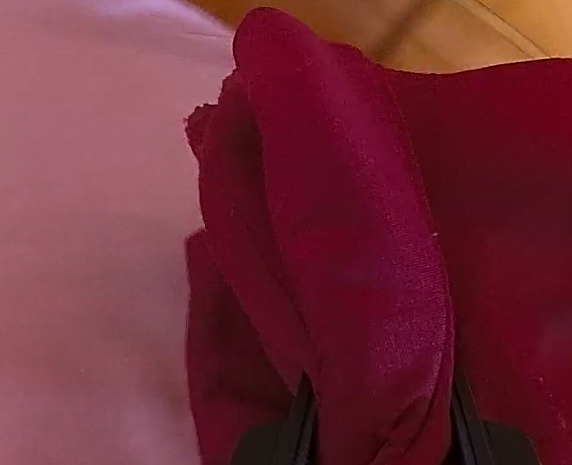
depth offset point (x=100, y=118) relative to the dark red garment at (x=516, y=213)	17.3 centimeters
d(the dark red garment at (x=516, y=213), point (x=100, y=118))	26.7 centimeters
distance point (x=178, y=348) to point (x=379, y=332)	17.5 centimeters
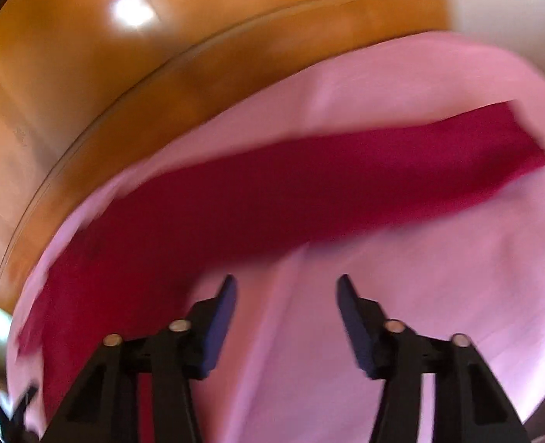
d(the sheet at (x=420, y=292), point (x=266, y=69))	42.1 centimeters
distance point (x=81, y=220) to point (x=365, y=233)	56.7 centimeters
